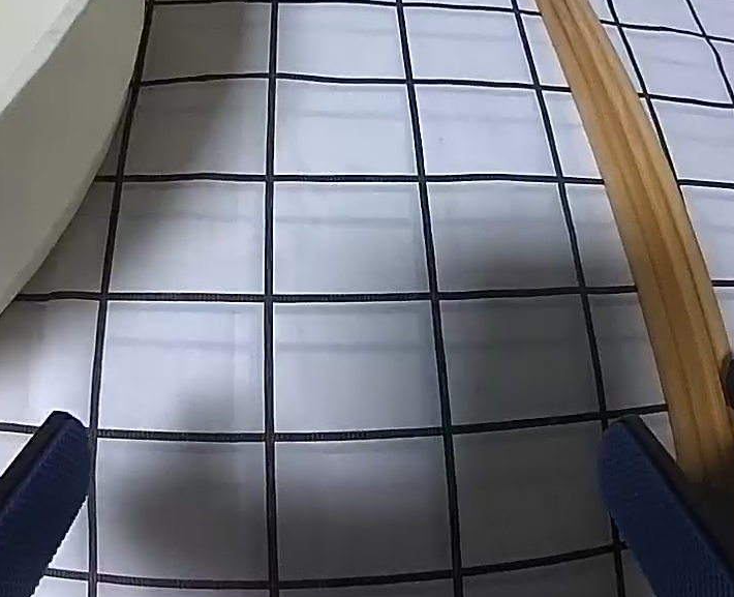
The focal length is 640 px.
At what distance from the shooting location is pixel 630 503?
0.099 metres

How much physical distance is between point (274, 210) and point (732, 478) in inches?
6.41

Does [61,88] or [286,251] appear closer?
[61,88]

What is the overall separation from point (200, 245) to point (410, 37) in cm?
10.8

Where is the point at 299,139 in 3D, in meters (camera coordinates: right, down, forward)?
(-0.021, -0.050, 0.195)

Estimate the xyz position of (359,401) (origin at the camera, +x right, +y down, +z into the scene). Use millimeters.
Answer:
(-2, 28, 169)

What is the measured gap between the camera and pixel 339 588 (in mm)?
150

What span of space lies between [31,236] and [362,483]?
4.10 inches

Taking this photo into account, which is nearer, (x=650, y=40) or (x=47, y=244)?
(x=47, y=244)

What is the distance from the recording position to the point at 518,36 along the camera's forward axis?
0.221m

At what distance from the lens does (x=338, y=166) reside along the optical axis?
0.193 meters

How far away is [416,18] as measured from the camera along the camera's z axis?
0.719 feet

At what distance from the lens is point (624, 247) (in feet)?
0.635

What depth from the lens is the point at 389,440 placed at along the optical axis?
0.166 metres

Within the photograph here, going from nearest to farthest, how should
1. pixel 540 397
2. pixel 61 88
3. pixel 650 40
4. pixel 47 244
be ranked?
pixel 61 88 → pixel 47 244 → pixel 540 397 → pixel 650 40

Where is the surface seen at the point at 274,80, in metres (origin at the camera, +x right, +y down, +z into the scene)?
(-0.031, -0.073, 0.202)

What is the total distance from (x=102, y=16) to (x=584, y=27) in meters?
0.183

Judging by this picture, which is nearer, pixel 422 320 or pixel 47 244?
pixel 47 244

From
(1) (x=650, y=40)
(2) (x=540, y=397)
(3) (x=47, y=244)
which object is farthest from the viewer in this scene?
(1) (x=650, y=40)

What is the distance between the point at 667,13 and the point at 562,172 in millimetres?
114

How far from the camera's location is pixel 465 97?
0.208 meters

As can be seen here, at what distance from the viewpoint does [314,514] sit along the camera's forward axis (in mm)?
156

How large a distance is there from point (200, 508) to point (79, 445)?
5.6 centimetres
